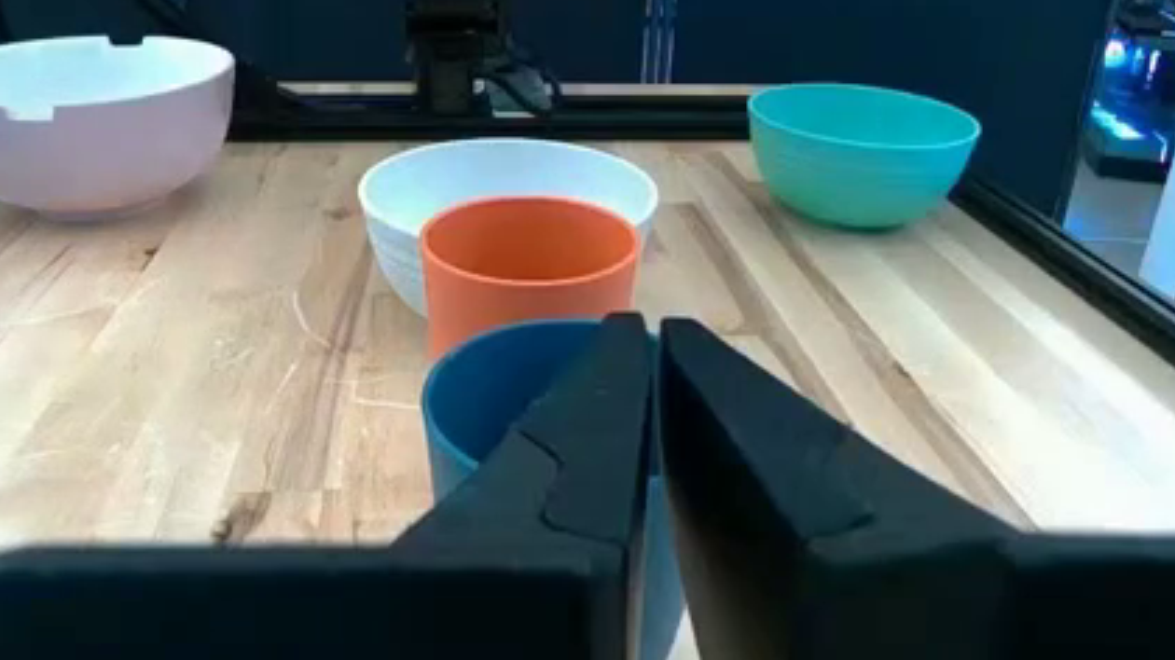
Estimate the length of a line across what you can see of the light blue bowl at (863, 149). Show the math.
Real size: about 13.1 cm
Edges: (754, 145), (963, 168)
Size in pixels = sqrt((963 - 754)^2 + (168 - 145)^2) = 210 px
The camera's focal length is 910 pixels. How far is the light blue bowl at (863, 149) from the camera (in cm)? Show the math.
Depth = focal length * real size / size in pixels = 910 * 13.1 / 210 = 56.8 cm
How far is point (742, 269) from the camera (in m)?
0.545
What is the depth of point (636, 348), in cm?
9.4
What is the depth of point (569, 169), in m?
0.528
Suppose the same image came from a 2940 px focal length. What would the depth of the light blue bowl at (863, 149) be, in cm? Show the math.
Depth = focal length * real size / size in pixels = 2940 * 13.1 / 210 = 183.4 cm
